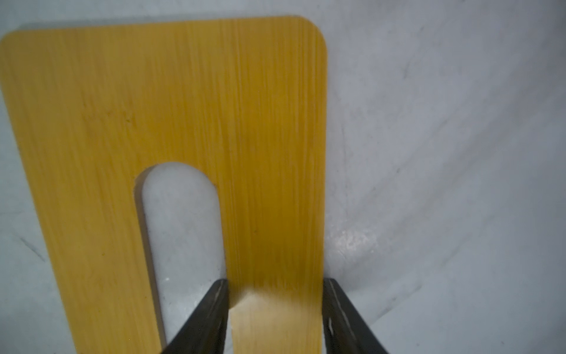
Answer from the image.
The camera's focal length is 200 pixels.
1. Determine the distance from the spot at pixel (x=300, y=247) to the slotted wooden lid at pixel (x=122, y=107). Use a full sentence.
The distance of the spot at pixel (x=300, y=247) from the slotted wooden lid at pixel (x=122, y=107) is about 9.1 centimetres.
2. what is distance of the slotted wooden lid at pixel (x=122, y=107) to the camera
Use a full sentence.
From the lens, the slotted wooden lid at pixel (x=122, y=107) is about 7.8 centimetres away.
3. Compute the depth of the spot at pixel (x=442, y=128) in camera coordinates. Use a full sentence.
The spot at pixel (x=442, y=128) has a depth from the camera of 7.9 centimetres.
